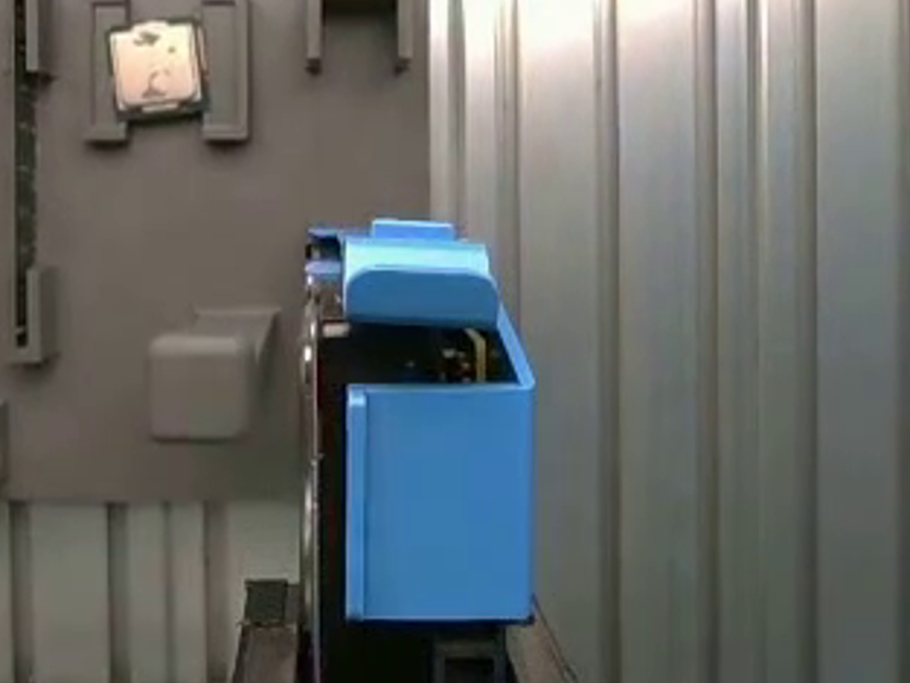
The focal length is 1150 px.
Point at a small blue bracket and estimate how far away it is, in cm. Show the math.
Location: (440, 451)
Opposite edges: (347, 423), (533, 420)
Span in the image = √((533 - 347)² + (423 - 420)²) = 186 px
Actual span ≈ 2.0 cm
Depth = focal length × actual span / span in the image = 1150 × 2.0 / 186 = 12.4 cm
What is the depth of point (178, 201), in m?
0.45
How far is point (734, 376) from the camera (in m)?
0.46
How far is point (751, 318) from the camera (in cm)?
46.0
